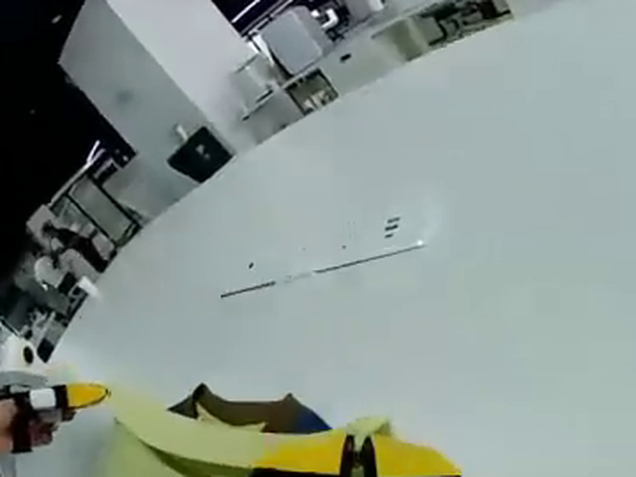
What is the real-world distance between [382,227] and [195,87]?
2.668m

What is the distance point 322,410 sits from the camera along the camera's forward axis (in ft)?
0.718

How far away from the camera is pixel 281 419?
22.5 centimetres

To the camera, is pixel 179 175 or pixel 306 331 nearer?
pixel 306 331

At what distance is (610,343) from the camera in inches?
5.09

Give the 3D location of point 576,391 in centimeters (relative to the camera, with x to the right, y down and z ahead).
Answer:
(11.4, 6.8, 12.7)

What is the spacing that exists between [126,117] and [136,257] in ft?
7.482

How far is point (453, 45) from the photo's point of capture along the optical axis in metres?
0.670

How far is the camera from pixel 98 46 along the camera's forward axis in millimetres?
2428

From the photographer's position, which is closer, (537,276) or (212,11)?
(537,276)

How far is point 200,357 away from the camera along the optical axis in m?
0.371

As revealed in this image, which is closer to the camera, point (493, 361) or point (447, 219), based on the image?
point (493, 361)

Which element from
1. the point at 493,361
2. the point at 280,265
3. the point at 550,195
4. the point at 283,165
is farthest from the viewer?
the point at 283,165

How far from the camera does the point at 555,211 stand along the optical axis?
21.0 centimetres

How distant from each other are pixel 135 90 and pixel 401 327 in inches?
122.61

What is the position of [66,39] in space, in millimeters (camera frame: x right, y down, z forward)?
(-2344, -1834, 2481)

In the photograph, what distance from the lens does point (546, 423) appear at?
12.7cm

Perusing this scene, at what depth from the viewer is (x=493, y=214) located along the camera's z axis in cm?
24.8

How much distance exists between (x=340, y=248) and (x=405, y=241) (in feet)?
0.248

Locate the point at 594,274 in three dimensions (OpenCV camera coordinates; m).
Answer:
(0.148, 0.018, 0.160)

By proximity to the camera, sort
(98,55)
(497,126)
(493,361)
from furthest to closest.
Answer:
(98,55), (497,126), (493,361)

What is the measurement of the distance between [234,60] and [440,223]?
10.095 feet

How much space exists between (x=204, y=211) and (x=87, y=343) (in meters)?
0.488
